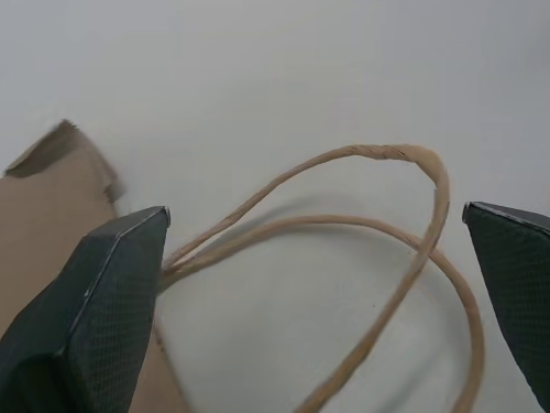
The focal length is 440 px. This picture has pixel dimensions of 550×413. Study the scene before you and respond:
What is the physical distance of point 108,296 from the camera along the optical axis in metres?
0.067

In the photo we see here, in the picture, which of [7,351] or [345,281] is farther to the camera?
[345,281]

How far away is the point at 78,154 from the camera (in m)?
0.202

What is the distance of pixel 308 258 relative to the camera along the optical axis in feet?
0.500

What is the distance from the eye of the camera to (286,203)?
0.164 meters

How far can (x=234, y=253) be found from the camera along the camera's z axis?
0.160 meters

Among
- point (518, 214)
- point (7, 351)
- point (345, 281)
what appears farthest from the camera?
point (345, 281)

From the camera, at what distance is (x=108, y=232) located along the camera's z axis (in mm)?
75

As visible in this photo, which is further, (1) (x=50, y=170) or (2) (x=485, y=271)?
(1) (x=50, y=170)

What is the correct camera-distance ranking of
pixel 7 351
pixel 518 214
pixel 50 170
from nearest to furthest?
pixel 7 351 → pixel 518 214 → pixel 50 170

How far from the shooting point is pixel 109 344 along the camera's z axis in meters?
0.066

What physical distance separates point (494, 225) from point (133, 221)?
73 millimetres

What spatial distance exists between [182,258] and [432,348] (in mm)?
92

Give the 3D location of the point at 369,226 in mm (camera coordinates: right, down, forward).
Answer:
(32, 7, 151)

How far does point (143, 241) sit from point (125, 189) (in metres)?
0.116

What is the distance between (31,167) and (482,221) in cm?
20.3

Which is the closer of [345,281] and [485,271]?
[485,271]

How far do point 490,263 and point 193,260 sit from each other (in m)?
0.104

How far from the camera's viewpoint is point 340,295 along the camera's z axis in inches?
5.59

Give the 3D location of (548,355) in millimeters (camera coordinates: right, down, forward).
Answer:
(46, 25, 75)

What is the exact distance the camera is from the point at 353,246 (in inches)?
5.90

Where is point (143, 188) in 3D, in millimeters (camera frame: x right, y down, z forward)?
(-58, -8, 188)
